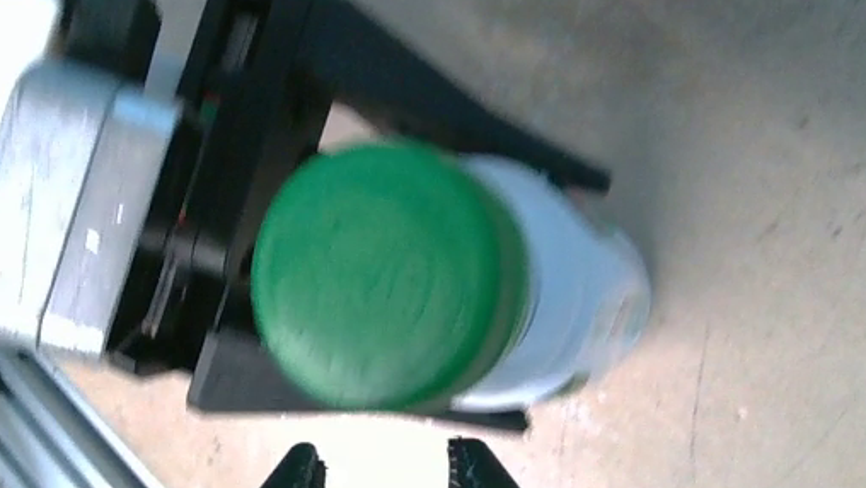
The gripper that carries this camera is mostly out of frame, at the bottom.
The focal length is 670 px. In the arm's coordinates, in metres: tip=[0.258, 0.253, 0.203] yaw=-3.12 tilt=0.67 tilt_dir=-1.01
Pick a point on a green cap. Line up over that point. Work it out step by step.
Green cap: at (386, 277)
Where the gripper would land: (495, 406)
Offset right in the picture ≈ 0.004 m
Offset up in the picture ≈ 0.028 m
Picture right, in the arm's axes = (cos(yaw), sin(yaw)) = (cos(-3.12), sin(-3.12)) = (-1.000, -0.022)
Picture up, in the arm's axes = (-sin(yaw), cos(yaw)) = (0.022, -1.000)
Move = offset right * picture right + offset up * picture up = 0.004 * (-1.000, -0.022) + 0.028 * (0.022, -1.000) = (-0.003, -0.028) m
Goal = tip + move = (0.258, 0.253) + (-0.003, -0.028) = (0.255, 0.225) m
Distance to move = sqrt((-0.003)^2 + (-0.028)^2) = 0.028 m
Lined up already (within 0.02 m)? 0.028 >= 0.02, so no
